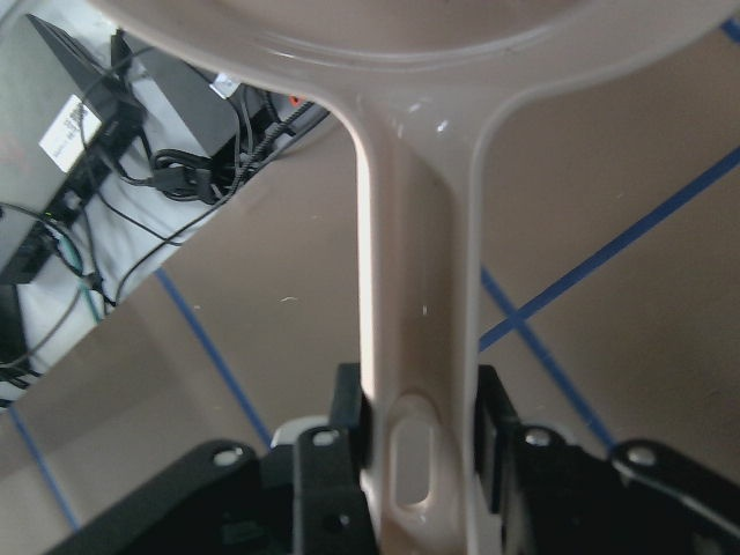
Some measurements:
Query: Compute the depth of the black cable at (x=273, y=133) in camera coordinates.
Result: ~48.3 cm
